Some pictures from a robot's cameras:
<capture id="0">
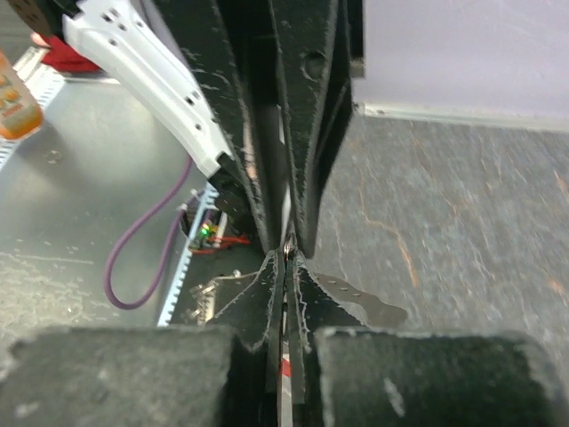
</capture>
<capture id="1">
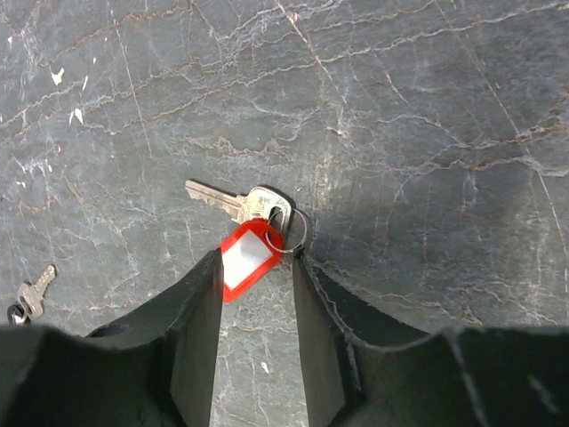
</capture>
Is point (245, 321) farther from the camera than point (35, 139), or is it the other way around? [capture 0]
Point (35, 139)
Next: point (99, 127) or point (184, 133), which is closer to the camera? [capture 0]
Point (184, 133)
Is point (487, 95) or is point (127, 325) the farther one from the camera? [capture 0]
Point (487, 95)
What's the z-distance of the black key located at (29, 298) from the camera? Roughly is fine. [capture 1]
10 in
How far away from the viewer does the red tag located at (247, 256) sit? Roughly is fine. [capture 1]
6 in
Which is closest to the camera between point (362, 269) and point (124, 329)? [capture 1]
Point (124, 329)
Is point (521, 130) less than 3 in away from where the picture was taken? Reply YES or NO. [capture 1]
NO
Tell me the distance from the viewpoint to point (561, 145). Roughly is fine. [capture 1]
4 in
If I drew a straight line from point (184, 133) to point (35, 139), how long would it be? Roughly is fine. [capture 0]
16 in
